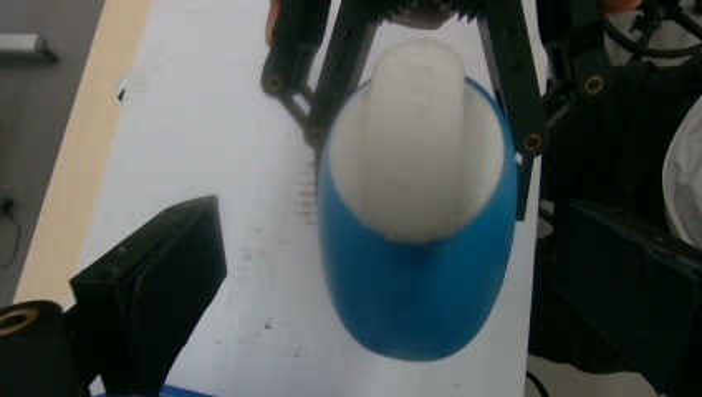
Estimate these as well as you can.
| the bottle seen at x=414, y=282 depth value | 0.08 m |
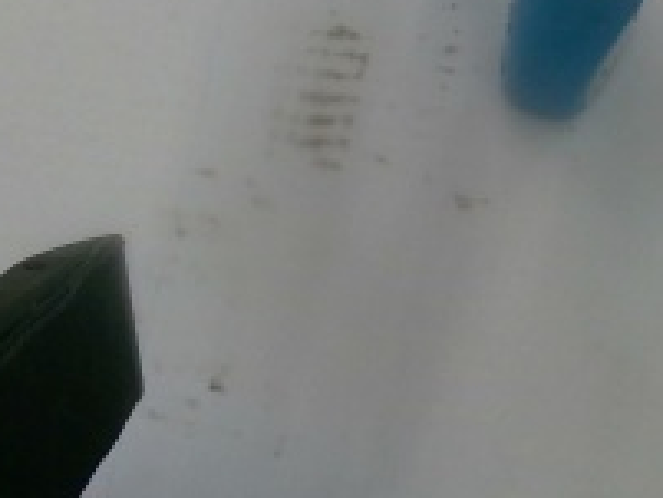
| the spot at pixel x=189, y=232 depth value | 0.36 m |
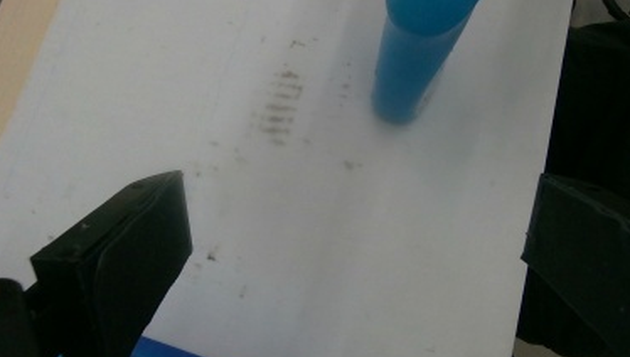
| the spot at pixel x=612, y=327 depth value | 0.07 m |
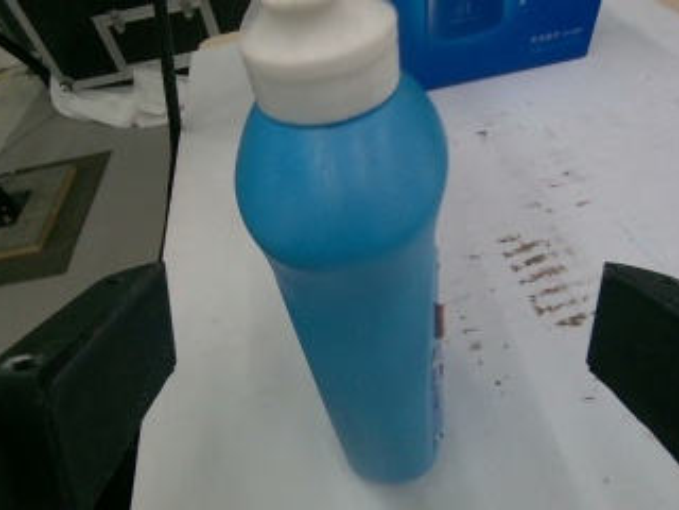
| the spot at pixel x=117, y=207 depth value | 1.47 m |
